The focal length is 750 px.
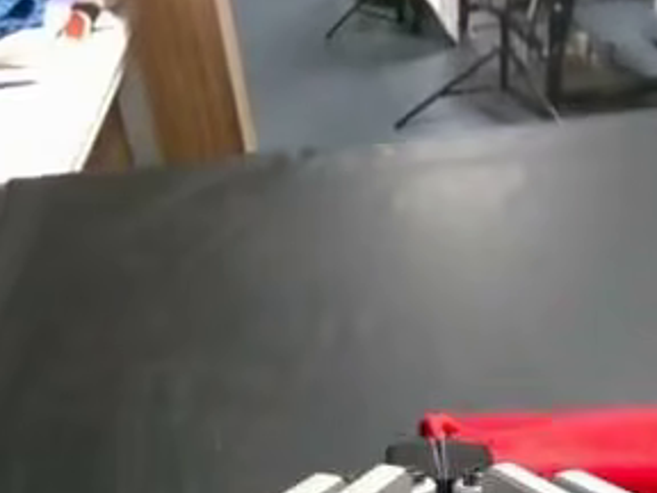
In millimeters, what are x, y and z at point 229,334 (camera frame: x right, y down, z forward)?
(-55, 50, 432)

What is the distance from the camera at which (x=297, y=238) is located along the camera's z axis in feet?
1.669

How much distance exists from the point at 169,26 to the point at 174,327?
0.758 metres

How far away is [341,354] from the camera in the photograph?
0.407 meters

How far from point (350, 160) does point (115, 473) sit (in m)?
0.315

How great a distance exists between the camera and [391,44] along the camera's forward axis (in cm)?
321.1

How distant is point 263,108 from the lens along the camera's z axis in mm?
2791

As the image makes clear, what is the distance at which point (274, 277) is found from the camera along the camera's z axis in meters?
0.473

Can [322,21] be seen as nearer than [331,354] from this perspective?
No

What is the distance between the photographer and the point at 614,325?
0.402m

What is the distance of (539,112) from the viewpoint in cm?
246.3

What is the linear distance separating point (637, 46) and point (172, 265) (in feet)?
9.579

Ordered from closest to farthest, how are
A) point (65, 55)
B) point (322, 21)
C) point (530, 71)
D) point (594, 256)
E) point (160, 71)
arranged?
point (594, 256), point (65, 55), point (160, 71), point (530, 71), point (322, 21)

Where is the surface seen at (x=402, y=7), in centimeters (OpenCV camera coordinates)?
(34.5, -108.1, 342.6)

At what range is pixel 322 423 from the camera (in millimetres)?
366

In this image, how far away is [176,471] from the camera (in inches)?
13.86

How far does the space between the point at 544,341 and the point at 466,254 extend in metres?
0.093

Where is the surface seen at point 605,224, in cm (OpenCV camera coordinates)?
(18.5, -1.5, 48.4)

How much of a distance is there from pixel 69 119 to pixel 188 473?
1.650 feet

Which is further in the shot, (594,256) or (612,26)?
(612,26)

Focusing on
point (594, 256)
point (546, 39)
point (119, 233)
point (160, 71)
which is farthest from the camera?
point (546, 39)

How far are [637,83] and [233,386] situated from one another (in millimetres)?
2521

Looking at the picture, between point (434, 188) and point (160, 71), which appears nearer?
point (434, 188)
